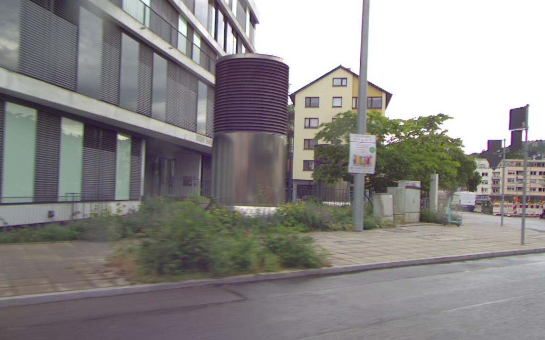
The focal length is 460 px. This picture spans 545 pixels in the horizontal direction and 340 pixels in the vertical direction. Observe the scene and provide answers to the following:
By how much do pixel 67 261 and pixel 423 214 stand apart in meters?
14.7

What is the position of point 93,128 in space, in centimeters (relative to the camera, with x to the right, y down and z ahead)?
(-697, -156, 1758)

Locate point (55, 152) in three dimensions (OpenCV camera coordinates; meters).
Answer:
(-7.39, -0.58, 15.30)

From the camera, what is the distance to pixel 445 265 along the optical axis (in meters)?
9.29

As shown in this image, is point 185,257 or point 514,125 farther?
point 514,125

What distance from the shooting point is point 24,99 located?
1359 centimetres

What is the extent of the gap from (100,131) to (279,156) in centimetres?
793

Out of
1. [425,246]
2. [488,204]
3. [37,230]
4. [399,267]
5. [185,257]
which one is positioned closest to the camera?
[185,257]

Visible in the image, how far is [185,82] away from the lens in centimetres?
2454

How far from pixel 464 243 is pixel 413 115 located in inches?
563

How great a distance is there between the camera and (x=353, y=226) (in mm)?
14906

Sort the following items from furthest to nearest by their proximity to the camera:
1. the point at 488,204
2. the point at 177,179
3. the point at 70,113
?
the point at 488,204 → the point at 177,179 → the point at 70,113

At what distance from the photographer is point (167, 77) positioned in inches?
887

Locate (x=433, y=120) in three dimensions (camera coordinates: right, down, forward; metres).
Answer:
(7.79, -2.29, 23.42)

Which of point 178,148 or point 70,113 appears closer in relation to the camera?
point 70,113

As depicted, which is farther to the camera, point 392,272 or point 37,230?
point 37,230

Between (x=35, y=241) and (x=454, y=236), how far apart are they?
1084cm

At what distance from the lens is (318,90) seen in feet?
208

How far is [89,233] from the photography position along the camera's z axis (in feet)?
34.0

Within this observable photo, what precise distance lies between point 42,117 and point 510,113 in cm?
1423

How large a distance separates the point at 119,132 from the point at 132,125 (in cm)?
61

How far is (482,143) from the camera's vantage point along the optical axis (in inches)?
862

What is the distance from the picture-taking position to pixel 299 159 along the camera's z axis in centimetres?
6346
